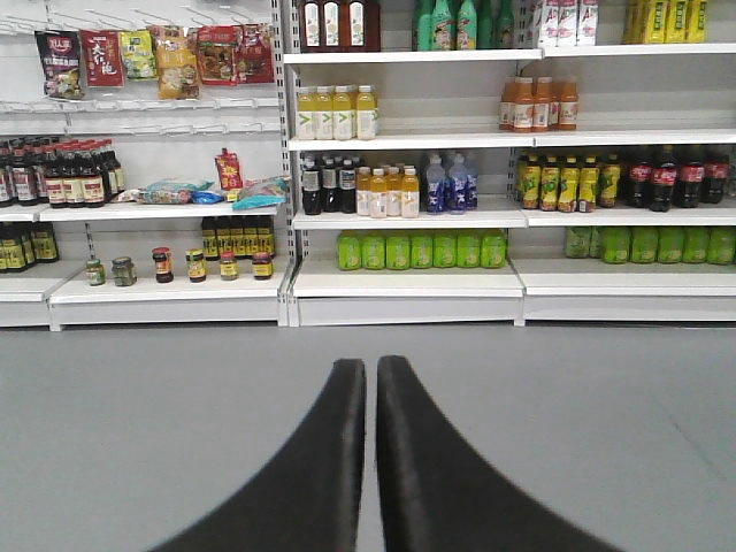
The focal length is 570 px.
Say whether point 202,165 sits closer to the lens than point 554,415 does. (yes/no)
no
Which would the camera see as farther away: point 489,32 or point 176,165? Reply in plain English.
The more distant is point 176,165.
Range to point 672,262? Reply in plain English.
Roughly 2.28 m.
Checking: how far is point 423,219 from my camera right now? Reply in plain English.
It's 2.12 m away.
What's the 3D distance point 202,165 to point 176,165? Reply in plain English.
Roughly 0.11 m in a straight line.
